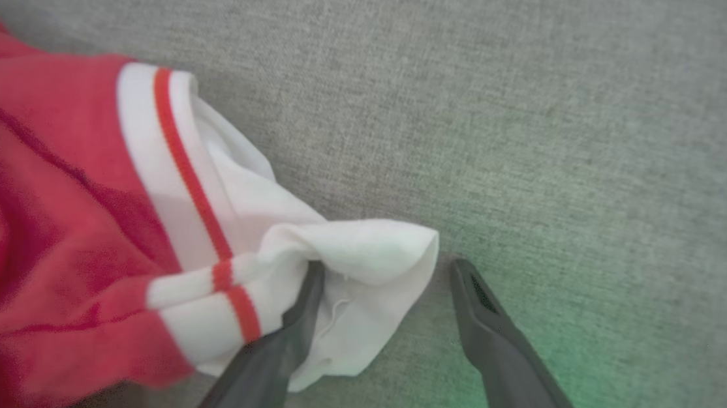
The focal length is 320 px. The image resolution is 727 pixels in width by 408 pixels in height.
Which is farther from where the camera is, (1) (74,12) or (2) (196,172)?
(1) (74,12)

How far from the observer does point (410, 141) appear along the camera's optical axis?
11.3 cm

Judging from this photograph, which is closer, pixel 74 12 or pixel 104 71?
pixel 104 71

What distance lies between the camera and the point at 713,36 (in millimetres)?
99

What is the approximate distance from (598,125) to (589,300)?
0.187ft

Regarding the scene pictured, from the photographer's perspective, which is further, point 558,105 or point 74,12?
point 74,12

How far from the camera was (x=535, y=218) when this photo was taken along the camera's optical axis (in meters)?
0.103

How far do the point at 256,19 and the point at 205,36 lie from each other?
0.071ft

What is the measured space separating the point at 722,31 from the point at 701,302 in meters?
0.091

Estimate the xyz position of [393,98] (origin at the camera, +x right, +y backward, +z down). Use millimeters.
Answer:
(11, -115, -37)

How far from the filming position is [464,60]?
0.112 meters

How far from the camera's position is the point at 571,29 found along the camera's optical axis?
0.107 metres

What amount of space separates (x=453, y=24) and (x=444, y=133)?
0.130 feet

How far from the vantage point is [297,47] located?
12.3 centimetres

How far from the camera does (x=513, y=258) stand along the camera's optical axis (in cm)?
10.3

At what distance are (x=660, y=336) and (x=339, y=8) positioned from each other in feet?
0.510

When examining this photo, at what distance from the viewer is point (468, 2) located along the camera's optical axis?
11.4cm

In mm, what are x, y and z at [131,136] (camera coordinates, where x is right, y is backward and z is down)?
(-73, -104, -21)

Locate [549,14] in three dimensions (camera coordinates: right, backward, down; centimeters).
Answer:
(6.4, -10.9, -6.6)

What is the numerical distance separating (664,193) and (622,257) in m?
0.025

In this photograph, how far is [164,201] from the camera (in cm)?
10.6
